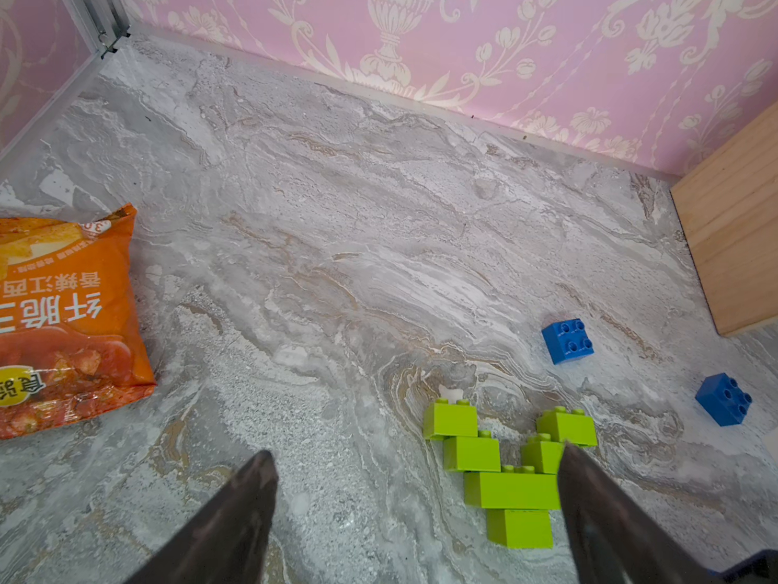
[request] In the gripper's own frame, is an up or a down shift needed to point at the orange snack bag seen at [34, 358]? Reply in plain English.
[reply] To aim directly at the orange snack bag seen at [34, 358], the end effector must shift, in its own frame, down.
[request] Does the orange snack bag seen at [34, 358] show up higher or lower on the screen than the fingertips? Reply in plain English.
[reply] In the picture, the orange snack bag seen at [34, 358] appears higher than the fingertips.
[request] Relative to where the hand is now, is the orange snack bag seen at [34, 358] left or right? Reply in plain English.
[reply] Confirmed: left.
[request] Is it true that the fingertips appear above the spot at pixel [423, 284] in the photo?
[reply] No.
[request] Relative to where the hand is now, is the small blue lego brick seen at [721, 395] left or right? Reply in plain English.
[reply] Confirmed: right.
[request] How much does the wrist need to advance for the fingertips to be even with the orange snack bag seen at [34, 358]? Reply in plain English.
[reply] 0.095 m in the pointing direction.
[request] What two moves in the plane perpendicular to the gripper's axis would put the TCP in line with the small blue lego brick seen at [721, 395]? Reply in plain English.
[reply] It's 0.279 m to the right and 0.160 m down.
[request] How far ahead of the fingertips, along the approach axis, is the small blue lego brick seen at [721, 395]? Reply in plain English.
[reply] 0.177 m.
